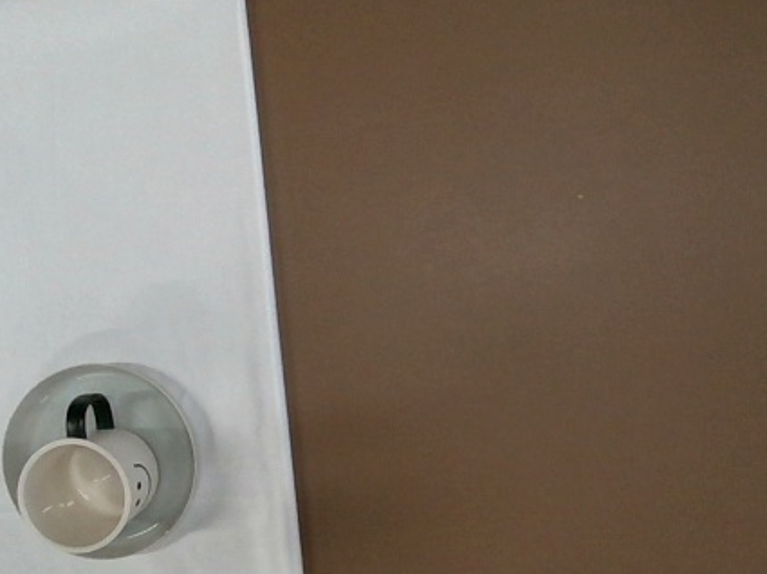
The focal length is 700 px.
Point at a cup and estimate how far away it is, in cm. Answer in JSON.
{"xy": [85, 484], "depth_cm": 66.2}
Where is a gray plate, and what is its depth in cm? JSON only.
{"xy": [147, 412], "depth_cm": 65.2}
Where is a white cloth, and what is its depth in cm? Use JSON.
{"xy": [58, 143], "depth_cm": 64.6}
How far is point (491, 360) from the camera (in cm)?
63.8
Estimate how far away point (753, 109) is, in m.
0.61
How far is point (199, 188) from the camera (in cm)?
64.2
